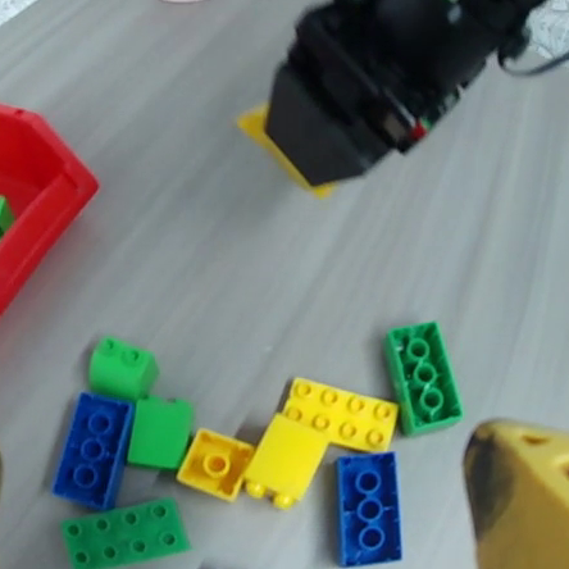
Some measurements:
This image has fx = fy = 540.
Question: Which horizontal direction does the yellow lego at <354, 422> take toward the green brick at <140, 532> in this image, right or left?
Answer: Left

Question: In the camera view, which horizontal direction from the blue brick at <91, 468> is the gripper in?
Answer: Right

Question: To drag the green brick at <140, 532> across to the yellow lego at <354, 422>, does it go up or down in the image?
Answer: Up

